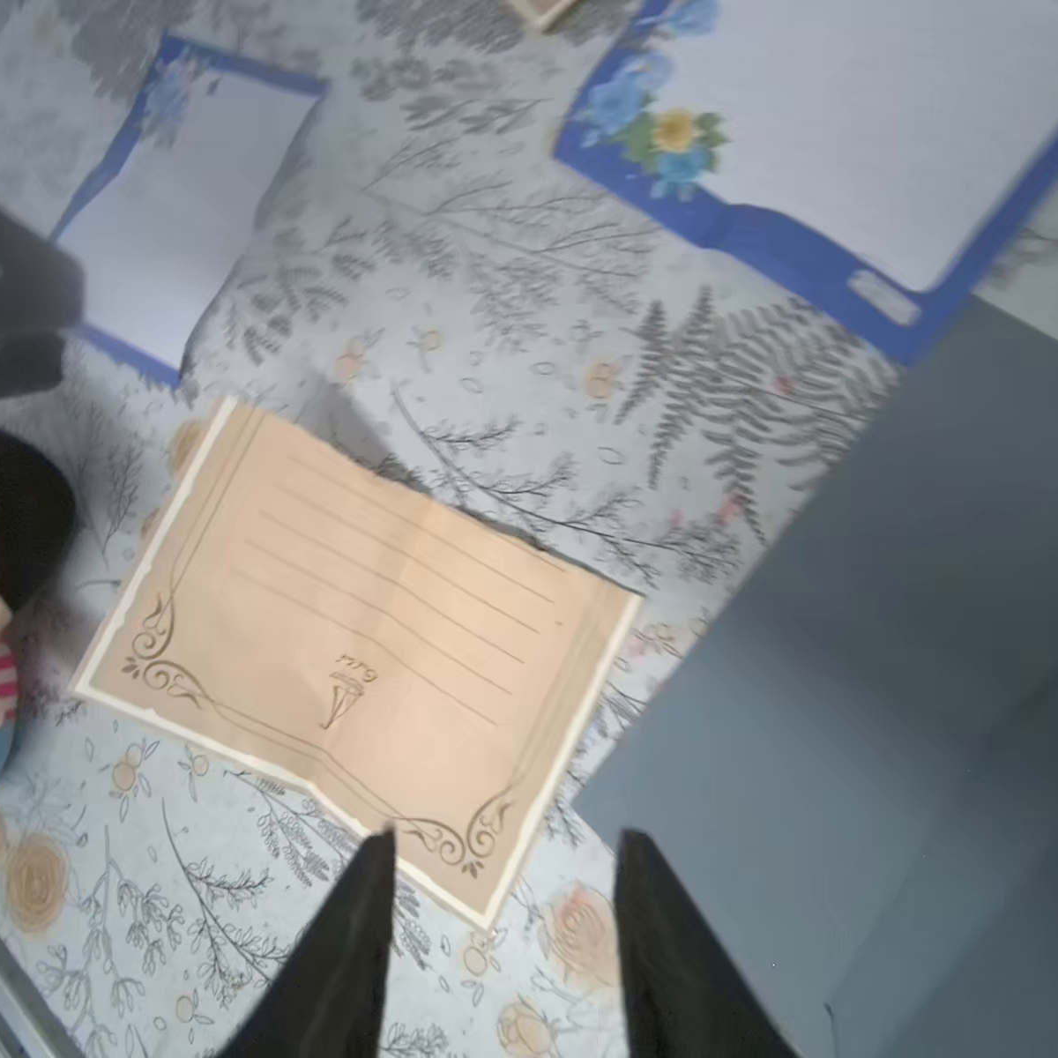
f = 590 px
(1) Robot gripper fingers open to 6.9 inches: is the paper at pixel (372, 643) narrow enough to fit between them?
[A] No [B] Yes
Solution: B
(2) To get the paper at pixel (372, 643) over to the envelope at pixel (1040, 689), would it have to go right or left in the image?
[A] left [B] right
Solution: B
